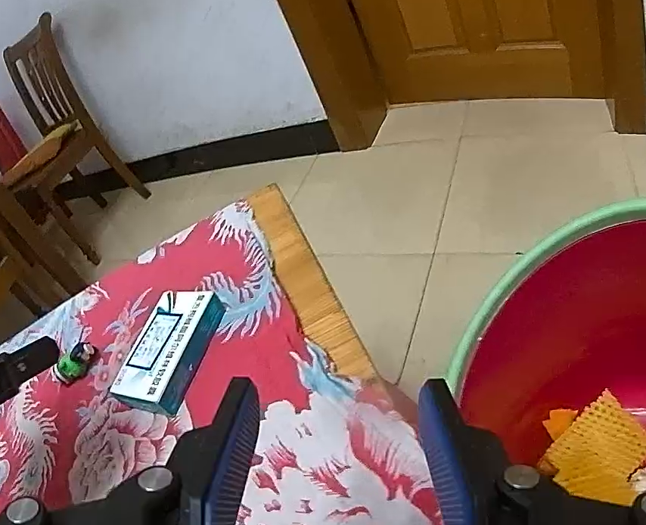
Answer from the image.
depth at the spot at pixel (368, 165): 1427 mm.
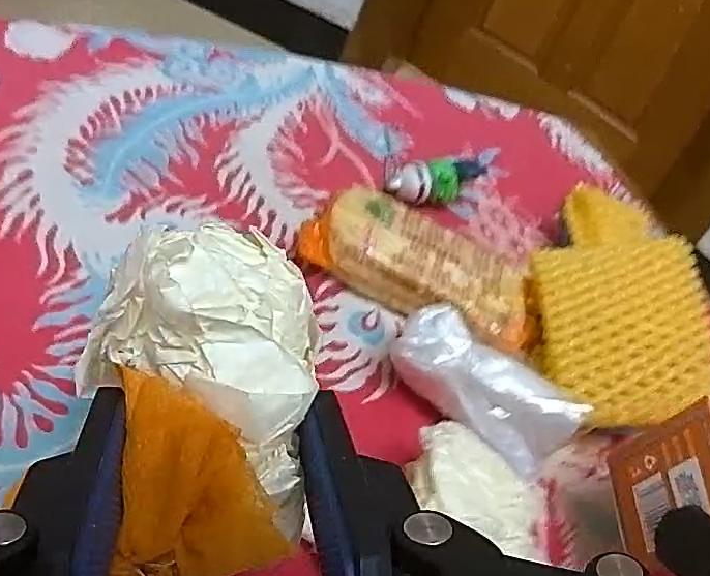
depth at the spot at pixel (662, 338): 239 mm.
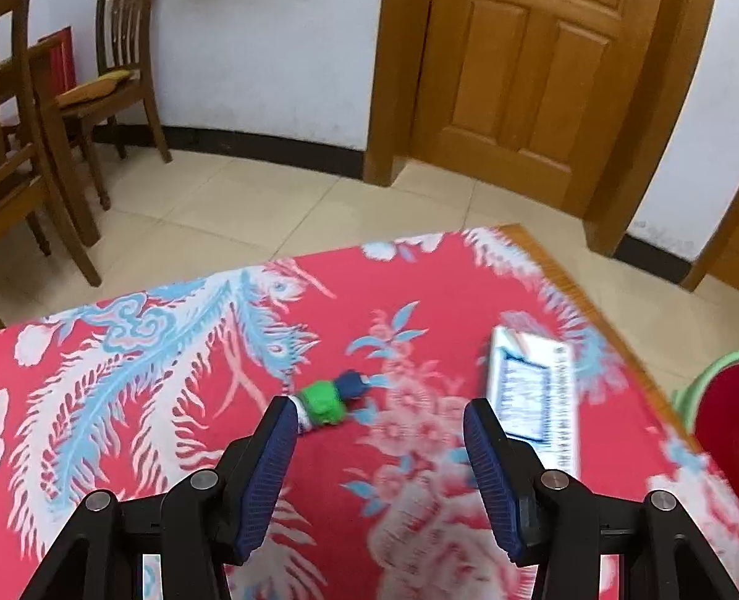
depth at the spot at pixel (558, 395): 177 mm.
